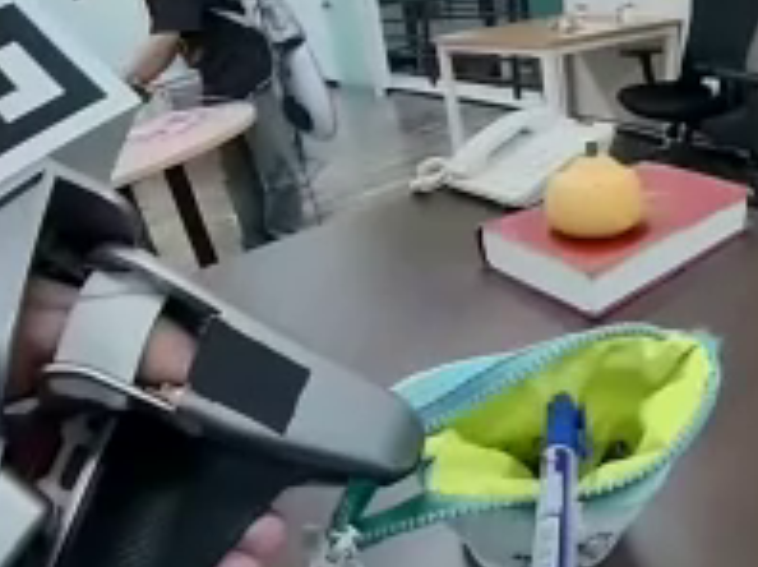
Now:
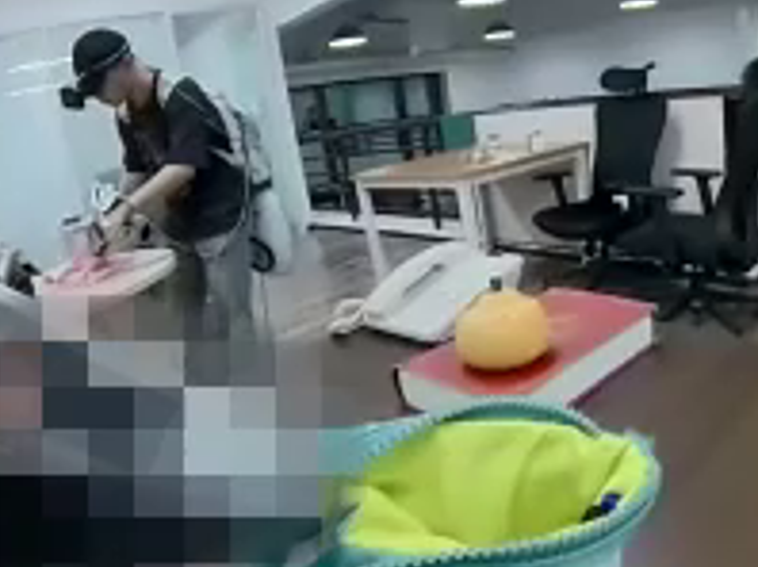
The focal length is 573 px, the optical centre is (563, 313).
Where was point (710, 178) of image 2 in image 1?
out of view
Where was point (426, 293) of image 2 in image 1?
[513, 155]
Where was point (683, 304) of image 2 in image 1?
out of view
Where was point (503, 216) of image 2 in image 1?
[586, 90]
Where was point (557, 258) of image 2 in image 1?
[638, 138]
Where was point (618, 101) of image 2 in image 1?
out of view
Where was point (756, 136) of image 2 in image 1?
out of view
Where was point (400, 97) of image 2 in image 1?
out of view
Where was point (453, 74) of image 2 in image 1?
out of view
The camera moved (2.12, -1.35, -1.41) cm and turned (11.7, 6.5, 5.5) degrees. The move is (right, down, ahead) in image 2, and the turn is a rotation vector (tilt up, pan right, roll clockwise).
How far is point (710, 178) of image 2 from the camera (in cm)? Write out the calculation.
Same point in image 1: out of view, so can't triangulate
Depth by eye ~ 253.2 cm
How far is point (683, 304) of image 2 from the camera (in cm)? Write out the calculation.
Same point in image 1: out of view, so can't triangulate
Depth by eye ~ 254.5 cm
